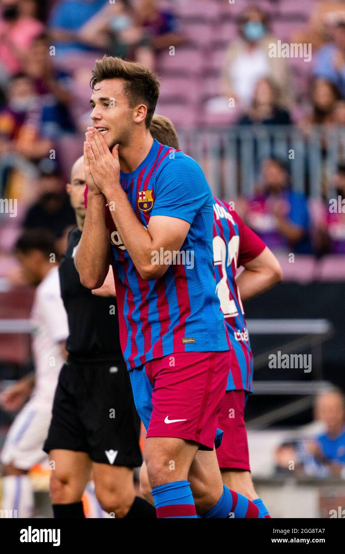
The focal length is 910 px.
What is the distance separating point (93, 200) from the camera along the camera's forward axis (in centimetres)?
379

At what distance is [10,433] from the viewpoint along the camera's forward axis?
701cm

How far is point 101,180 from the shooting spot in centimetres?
373

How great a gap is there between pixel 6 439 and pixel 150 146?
188 inches

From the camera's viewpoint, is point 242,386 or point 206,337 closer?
point 206,337

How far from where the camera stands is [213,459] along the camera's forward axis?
397 cm

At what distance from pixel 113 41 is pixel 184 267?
30.2ft

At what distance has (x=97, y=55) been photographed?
12922 millimetres

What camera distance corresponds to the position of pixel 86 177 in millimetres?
3820

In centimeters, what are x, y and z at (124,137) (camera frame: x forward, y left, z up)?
(389, 20, 59)

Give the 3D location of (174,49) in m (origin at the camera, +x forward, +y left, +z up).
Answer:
(13.26, -0.03, 3.30)

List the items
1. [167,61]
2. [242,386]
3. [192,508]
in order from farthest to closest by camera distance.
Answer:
[167,61] → [242,386] → [192,508]

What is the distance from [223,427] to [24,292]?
5051 mm

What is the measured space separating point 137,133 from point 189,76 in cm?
962

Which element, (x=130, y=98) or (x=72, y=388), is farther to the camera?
(x=72, y=388)

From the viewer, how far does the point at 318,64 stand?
38.0 feet

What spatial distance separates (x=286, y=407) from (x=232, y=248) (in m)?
4.68

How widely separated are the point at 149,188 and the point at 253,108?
718cm

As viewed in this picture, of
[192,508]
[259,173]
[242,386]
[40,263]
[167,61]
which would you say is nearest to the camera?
[192,508]

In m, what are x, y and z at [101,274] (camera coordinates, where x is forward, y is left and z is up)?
(3.90, 0.30, 0.01)

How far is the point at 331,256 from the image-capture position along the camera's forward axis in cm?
995

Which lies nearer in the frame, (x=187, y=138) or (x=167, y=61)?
(x=187, y=138)

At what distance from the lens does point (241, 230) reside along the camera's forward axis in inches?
186
